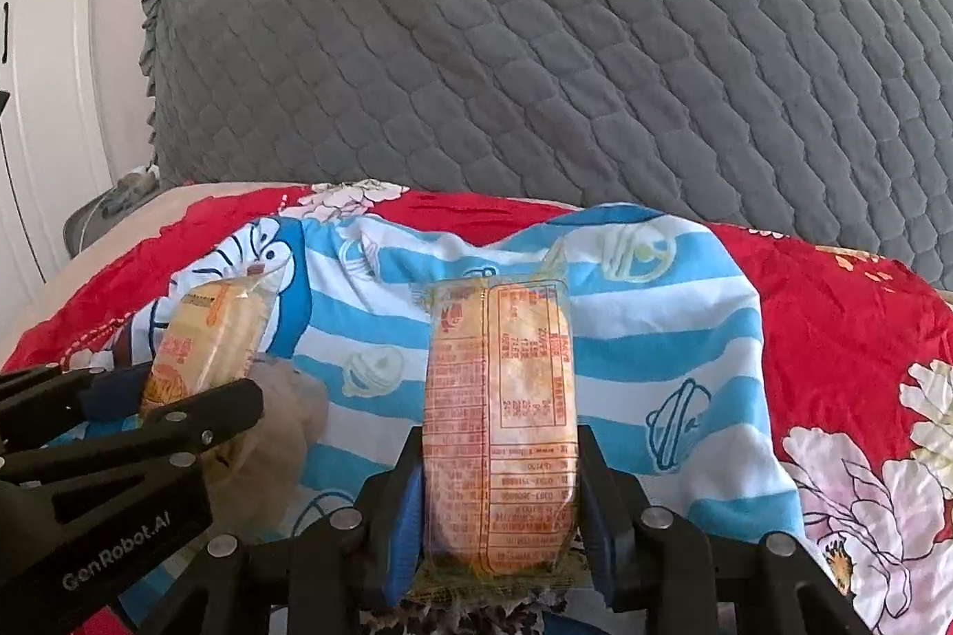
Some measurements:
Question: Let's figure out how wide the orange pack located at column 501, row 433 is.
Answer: 0.035 m

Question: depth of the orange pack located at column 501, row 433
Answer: 0.090 m

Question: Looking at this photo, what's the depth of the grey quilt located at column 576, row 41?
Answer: 0.292 m

